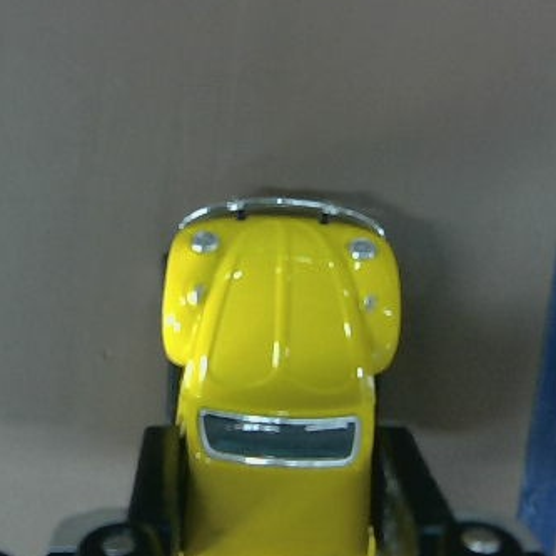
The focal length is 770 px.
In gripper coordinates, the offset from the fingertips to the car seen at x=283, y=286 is 0 millimeters to the right, 42 millimeters up and 10 millimeters back.
